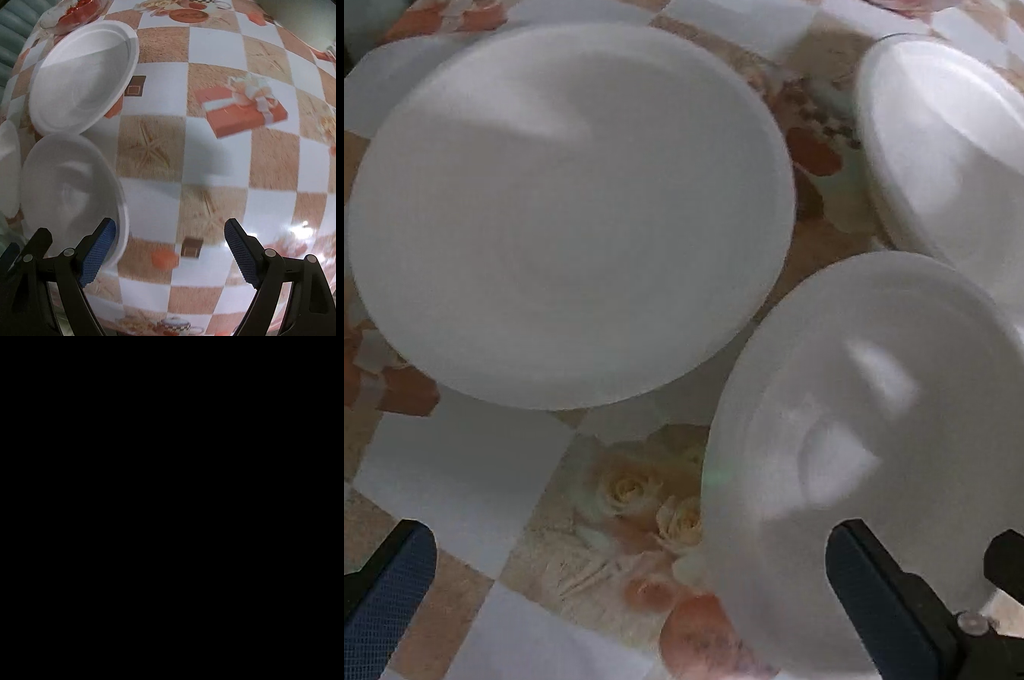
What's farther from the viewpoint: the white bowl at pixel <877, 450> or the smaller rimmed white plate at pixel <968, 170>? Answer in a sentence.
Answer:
Comparing how far the white bowl at pixel <877, 450> and the smaller rimmed white plate at pixel <968, 170> are from the camera, the farther is the smaller rimmed white plate.
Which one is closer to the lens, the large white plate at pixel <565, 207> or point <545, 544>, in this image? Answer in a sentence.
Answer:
Weighing the large white plate at pixel <565, 207> against point <545, 544> for camera distance, the nearer is point <545, 544>.
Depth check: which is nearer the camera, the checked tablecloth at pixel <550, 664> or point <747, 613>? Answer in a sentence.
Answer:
For the checked tablecloth at pixel <550, 664> versus point <747, 613>, closer to the camera is point <747, 613>.
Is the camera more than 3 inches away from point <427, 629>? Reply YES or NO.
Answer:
YES.
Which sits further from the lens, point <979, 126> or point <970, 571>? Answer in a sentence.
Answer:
Checking point <970, 571> against point <979, 126>, the farther from the camera turns out to be point <979, 126>.
